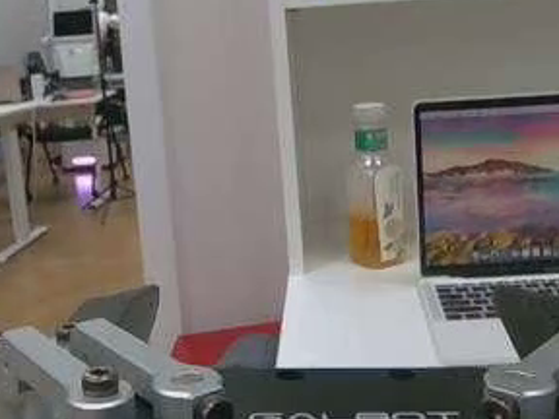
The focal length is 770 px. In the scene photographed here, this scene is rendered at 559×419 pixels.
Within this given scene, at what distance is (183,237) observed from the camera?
122.0cm

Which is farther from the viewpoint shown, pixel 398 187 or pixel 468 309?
pixel 398 187

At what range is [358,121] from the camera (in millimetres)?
935

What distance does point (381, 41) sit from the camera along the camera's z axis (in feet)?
3.68

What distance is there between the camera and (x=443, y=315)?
778mm

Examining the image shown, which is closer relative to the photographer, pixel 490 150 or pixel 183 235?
pixel 490 150

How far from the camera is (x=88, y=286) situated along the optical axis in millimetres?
3300

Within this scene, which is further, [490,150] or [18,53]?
[18,53]

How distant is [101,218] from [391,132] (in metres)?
3.55

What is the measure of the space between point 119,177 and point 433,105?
481.2cm

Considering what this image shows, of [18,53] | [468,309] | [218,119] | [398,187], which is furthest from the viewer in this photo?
[18,53]

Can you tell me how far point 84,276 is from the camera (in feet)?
11.47

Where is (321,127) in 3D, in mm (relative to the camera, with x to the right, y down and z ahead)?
(64, -127, 1158)

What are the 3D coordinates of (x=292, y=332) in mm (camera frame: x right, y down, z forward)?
(13, 124, 798)

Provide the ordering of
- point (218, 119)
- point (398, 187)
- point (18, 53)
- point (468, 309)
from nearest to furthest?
point (468, 309) → point (398, 187) → point (218, 119) → point (18, 53)

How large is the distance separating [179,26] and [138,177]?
244 millimetres

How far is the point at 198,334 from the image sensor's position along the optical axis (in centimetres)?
123.8

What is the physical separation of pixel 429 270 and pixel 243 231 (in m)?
0.40

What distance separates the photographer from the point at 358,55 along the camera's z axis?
1127mm

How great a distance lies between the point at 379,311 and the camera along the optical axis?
0.82m

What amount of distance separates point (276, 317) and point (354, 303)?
395 mm

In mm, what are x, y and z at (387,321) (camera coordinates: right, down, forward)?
(111, 113, 797)

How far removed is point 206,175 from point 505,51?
19.40 inches
